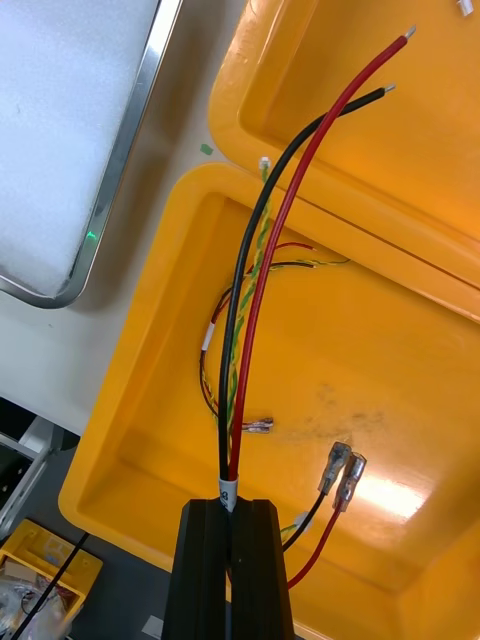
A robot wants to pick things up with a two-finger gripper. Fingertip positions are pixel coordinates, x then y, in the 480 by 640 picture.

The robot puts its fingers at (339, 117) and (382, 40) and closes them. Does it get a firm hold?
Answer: No

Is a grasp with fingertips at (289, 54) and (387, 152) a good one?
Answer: Yes

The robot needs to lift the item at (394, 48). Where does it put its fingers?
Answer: [[334, 51], [385, 108]]

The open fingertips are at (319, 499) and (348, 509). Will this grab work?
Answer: Yes

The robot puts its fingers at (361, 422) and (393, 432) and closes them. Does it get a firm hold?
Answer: No

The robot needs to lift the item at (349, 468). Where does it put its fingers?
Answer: [[318, 499], [349, 508]]

